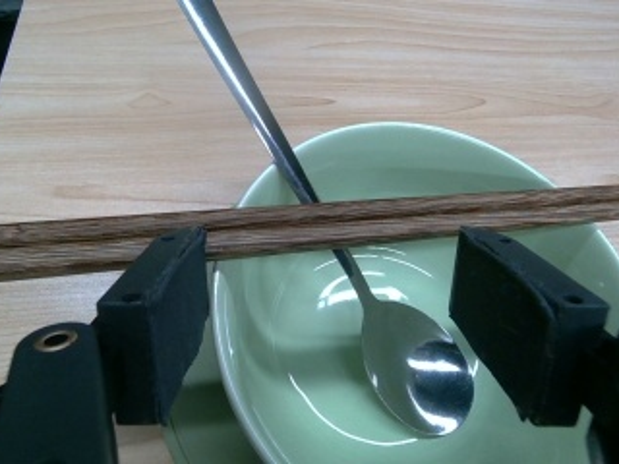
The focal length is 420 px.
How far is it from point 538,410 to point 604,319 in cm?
1.9

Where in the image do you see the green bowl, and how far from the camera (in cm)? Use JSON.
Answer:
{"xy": [583, 263], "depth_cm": 13.6}

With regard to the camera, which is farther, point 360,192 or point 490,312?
point 360,192

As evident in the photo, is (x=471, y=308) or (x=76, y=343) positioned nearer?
(x=76, y=343)

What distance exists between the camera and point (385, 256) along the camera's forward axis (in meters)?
0.181

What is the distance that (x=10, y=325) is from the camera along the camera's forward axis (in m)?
0.156

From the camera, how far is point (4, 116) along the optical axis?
20.2cm

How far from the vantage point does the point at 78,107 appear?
21.2 cm

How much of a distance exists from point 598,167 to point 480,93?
8.1cm

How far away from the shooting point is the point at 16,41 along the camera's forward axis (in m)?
0.228

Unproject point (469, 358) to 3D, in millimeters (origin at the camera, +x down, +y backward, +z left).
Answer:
(49, -164, -61)

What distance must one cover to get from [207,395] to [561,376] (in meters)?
0.118

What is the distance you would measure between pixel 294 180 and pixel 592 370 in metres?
0.086

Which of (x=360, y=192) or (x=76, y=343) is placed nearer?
(x=76, y=343)

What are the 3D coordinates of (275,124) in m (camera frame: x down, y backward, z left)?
(-0.032, -0.124, 0.010)

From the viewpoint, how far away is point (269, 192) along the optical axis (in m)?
0.127

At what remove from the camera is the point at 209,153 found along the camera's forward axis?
0.694ft

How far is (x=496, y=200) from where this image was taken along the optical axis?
0.360ft
